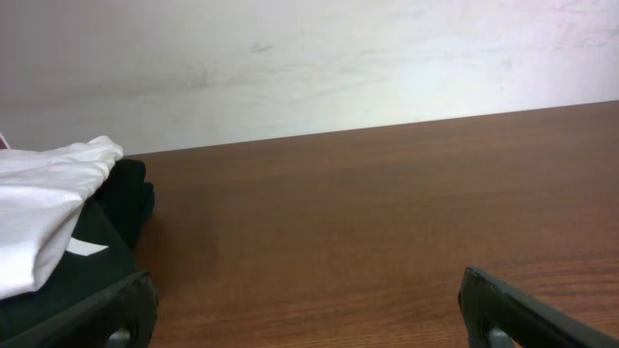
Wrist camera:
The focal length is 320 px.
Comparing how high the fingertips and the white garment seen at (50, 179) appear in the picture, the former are lower.
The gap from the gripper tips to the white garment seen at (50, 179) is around 32.4 centimetres.
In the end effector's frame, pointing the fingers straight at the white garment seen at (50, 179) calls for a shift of 25.0 centimetres left and 6.4 centimetres down.
